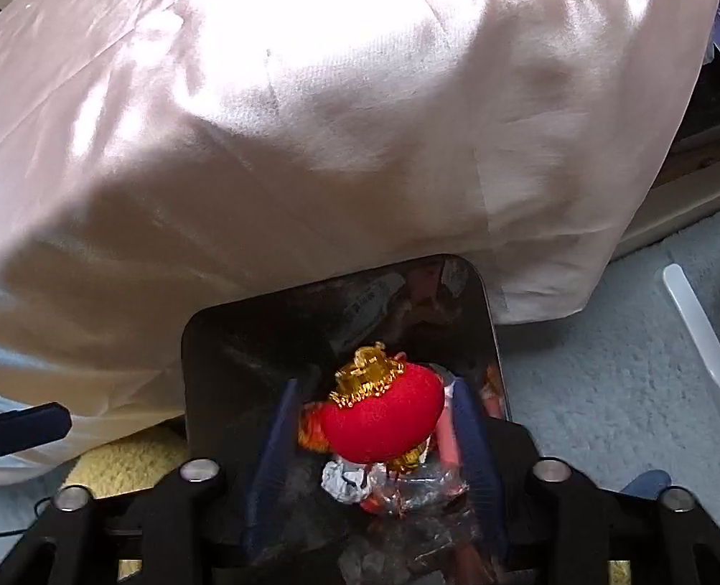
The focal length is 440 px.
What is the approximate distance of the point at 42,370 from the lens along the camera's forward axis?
8.63 inches

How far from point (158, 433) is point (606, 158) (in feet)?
1.58

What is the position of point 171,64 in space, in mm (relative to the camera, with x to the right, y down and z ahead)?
(-71, -84, 138)

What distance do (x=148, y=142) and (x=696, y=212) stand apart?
0.54 metres

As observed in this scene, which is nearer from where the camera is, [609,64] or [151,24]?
[609,64]

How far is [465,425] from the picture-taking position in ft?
0.33

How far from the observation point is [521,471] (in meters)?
0.08

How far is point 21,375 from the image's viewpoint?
8.35 inches

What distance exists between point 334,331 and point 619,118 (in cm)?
18.7

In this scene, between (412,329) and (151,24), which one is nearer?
(151,24)

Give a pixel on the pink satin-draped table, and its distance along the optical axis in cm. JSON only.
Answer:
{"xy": [301, 59], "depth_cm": 12.0}

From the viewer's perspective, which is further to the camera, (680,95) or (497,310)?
(497,310)

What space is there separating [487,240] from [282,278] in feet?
0.37

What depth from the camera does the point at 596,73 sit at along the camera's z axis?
0.13 meters

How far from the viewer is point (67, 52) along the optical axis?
0.18m

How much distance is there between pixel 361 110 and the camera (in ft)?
0.43

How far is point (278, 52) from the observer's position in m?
0.12

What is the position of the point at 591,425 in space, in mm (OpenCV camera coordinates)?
(240, 140, 400)
